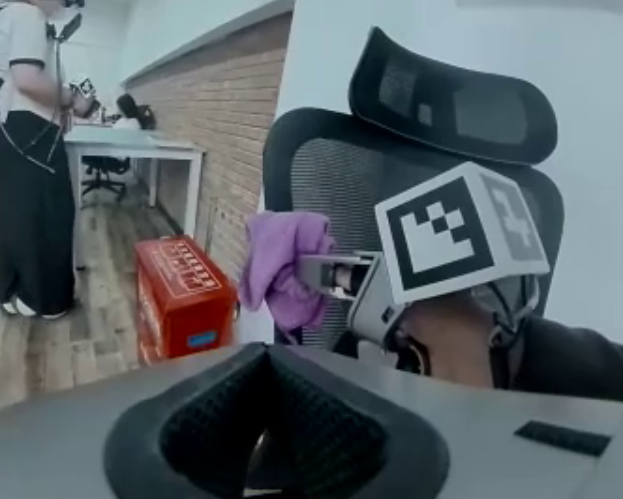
(1) In this image, is point [443, 346] over 20 in away from the camera? Write 1 for yes and 0 for no.
Solution: 0
(2) Give me the direct distance from point [351, 287] to point [475, 316]. (in inches)
Solution: They're about 3.6 in apart.
(3) Is point [351, 287] farther from the camera than point [505, 137], or is it the other way around?
Solution: Point [505, 137] is the more distant one.
(4) point [237, 190] or point [470, 226] nearer to camera
Solution: Point [470, 226], it seems.
